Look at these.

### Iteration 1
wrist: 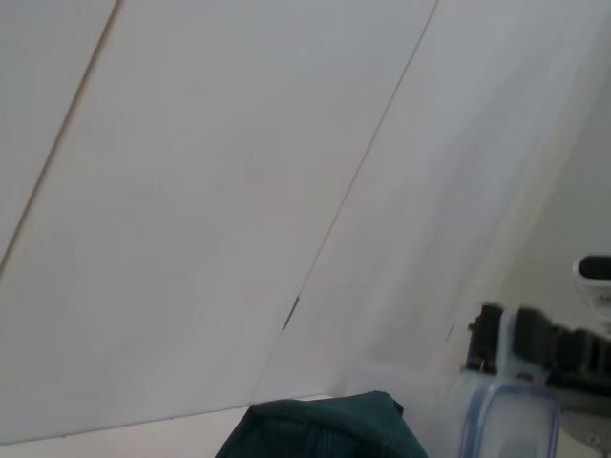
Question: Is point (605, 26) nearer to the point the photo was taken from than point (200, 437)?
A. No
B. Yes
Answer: A

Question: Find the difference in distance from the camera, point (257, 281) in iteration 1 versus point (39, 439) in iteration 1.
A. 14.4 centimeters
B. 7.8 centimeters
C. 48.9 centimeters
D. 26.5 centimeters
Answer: A


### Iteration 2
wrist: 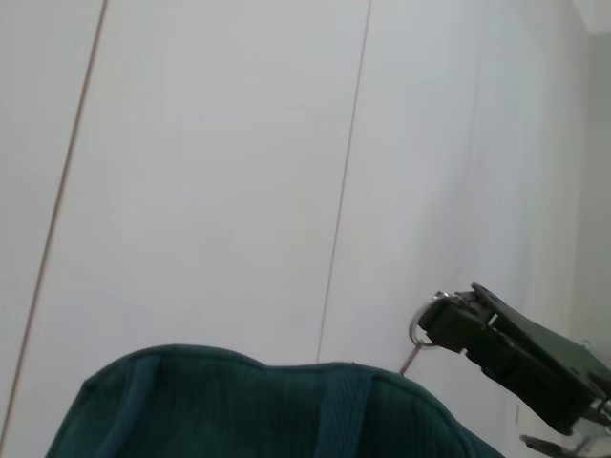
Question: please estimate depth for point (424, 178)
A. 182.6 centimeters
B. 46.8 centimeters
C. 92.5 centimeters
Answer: C

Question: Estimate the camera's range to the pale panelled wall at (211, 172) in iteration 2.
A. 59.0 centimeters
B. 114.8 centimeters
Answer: A

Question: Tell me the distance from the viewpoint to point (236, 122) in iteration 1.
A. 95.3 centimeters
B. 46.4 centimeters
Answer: B


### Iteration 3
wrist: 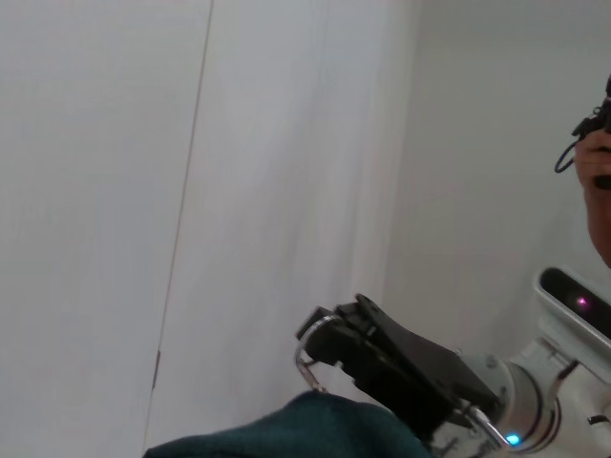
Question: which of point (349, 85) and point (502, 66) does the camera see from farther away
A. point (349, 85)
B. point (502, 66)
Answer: B

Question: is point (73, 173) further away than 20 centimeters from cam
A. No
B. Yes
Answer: B

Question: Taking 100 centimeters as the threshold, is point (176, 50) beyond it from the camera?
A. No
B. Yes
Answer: A

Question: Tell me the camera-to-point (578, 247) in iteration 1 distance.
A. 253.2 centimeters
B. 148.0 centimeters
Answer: B

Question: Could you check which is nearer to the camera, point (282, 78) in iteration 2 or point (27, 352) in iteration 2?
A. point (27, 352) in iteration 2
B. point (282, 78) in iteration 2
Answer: A

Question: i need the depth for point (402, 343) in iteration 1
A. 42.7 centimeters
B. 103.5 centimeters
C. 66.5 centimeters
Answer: B

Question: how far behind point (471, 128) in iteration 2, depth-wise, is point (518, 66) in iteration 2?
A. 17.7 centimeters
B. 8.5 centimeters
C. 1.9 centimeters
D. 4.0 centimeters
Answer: A

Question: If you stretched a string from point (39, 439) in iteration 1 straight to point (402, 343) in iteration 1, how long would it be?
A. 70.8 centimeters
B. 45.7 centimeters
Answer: A

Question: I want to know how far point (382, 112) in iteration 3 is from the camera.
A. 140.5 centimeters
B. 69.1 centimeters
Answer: A

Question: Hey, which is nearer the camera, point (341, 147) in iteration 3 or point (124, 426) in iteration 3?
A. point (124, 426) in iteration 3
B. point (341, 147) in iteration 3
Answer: A

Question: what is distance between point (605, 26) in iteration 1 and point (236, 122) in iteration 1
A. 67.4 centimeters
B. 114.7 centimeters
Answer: B

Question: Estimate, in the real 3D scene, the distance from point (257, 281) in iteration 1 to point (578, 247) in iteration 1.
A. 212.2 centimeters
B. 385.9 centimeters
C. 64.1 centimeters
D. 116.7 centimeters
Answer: D

